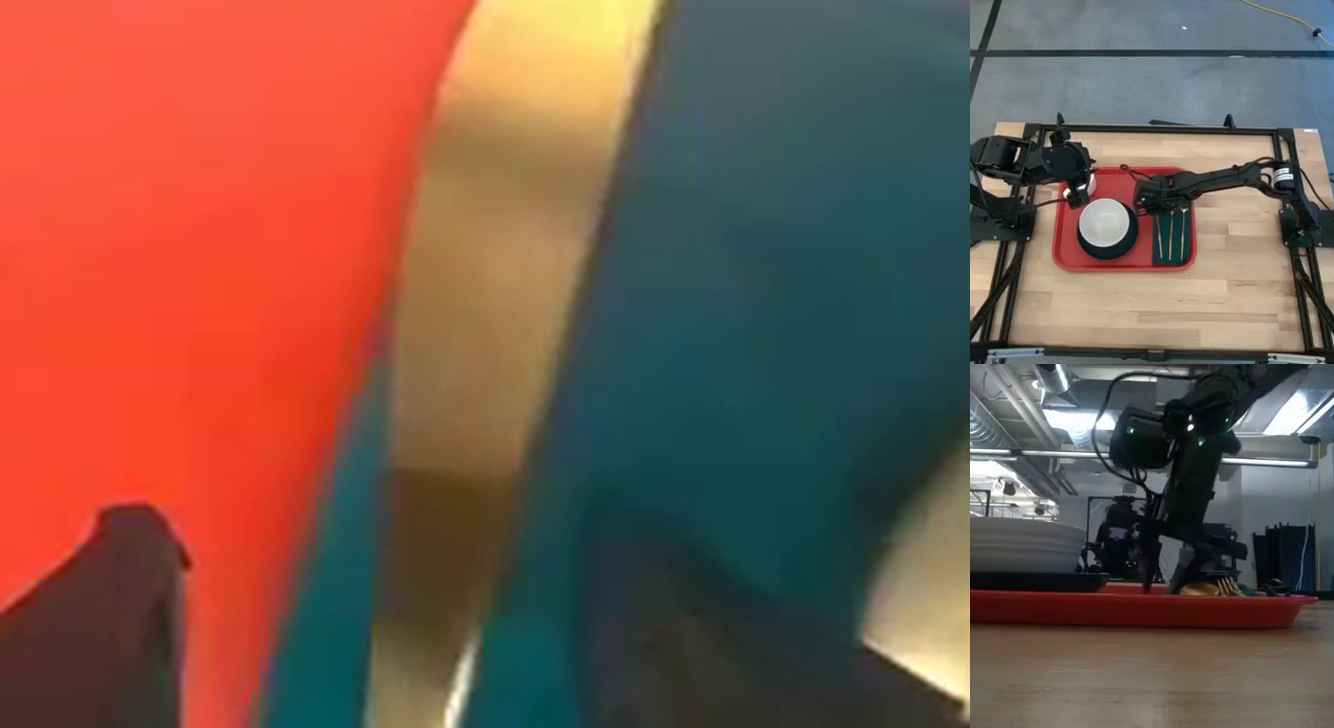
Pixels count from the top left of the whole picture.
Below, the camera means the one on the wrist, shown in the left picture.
Operator: I need to know which is nearer the camera, the gold knife at (470, 341) or the point at (754, 725).
Robot: The point at (754, 725)
Operator: From the viewpoint of this shot, is the point at (429, 132) under 0.2 m away?
Robot: Yes
Operator: Which of the two, the point at (796, 720) or the point at (220, 442), is further from the camera?
Robot: The point at (220, 442)
Operator: Need depth of the point at (178, 303) from the camera.
Robot: About 0.118 m
Operator: How far from the camera would you say the point at (582, 567) is?
Robot: About 0.110 m
Operator: what depth is the point at (726, 34) at
Robot: About 0.107 m
